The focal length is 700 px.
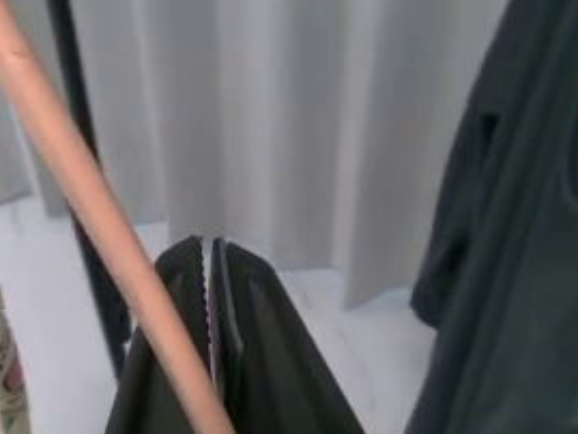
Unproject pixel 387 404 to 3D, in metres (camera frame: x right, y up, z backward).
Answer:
(0.186, -0.363, -1.364)

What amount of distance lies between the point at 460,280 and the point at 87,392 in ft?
3.005

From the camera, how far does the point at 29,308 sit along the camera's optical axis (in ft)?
4.922

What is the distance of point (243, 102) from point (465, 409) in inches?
34.40

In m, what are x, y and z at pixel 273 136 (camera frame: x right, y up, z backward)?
(-0.035, 0.155, -1.391)

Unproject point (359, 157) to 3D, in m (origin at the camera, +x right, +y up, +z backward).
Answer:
(0.121, 0.105, -1.321)

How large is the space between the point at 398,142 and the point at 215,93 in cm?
37.6

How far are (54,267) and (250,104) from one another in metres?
0.621

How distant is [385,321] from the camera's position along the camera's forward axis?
151.5cm

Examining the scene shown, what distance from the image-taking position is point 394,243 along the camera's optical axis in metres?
1.454

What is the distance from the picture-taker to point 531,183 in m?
0.542

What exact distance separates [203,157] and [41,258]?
482mm

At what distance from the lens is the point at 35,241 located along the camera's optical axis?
65.45 inches

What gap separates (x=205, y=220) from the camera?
1608mm

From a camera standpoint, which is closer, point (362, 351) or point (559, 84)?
point (559, 84)

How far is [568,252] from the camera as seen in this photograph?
0.491 m

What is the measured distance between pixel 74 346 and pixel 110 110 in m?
0.520

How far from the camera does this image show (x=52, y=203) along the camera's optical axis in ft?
5.480

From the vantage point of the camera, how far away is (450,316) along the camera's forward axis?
69.8 cm
